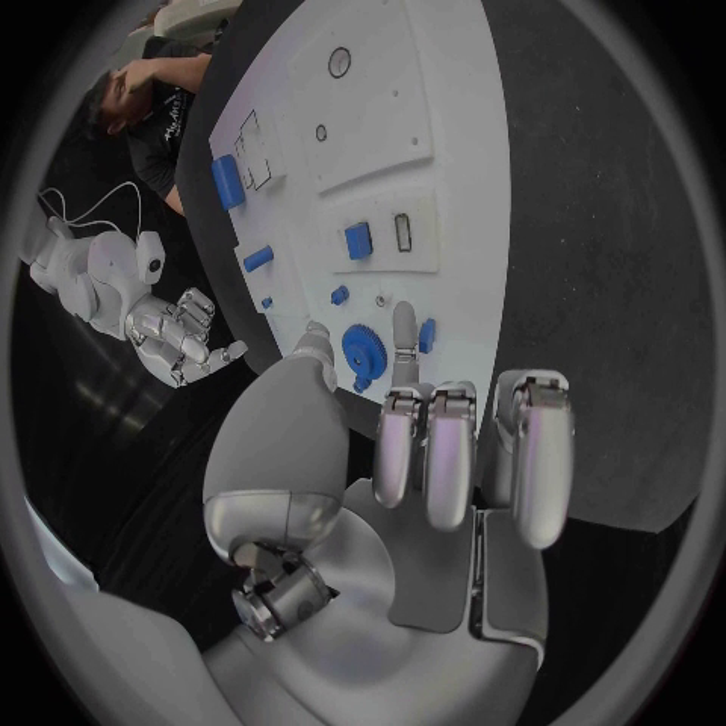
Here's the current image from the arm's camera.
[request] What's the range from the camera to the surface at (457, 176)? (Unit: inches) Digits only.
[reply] 4.2
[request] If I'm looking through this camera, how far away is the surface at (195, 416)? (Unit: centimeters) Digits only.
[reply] 100.3
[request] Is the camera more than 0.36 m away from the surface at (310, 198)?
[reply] No.
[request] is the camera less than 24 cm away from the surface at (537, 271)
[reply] Yes.
